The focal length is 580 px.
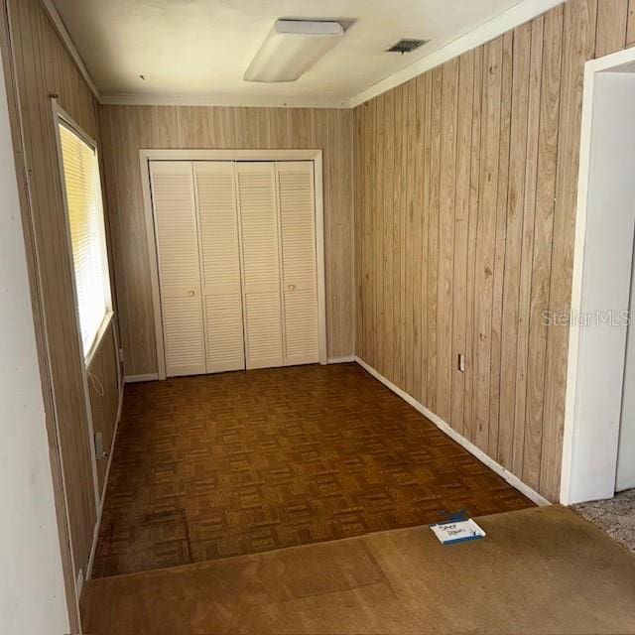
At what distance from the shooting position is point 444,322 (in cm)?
377

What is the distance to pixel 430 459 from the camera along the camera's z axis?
343 cm

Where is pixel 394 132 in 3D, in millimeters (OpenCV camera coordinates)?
(573, -1378, 4340)

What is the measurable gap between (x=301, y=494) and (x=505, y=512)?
101 cm

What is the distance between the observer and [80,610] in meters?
2.07

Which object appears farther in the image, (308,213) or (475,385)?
(308,213)

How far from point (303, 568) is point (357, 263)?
137 inches

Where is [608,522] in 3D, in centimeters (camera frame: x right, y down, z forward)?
(126, 89, 253)

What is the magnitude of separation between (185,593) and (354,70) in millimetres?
3436

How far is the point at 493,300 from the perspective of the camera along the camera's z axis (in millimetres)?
3186

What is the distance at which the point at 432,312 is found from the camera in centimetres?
393

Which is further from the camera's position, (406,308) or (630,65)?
(406,308)

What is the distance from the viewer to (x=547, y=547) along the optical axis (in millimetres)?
2369

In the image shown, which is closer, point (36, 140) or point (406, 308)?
point (36, 140)

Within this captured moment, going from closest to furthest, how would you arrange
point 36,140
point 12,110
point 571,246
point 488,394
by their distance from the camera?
point 12,110, point 36,140, point 571,246, point 488,394

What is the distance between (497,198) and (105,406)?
2564 millimetres

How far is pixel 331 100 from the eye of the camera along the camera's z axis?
201 inches

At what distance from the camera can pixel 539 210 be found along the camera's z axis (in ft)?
9.00

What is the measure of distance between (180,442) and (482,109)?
2711mm

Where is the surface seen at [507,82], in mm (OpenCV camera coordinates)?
(953, -1177, 2924)

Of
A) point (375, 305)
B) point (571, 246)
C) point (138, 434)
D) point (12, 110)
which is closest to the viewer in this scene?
point (12, 110)

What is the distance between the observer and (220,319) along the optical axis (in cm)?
531

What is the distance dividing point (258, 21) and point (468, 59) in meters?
1.19
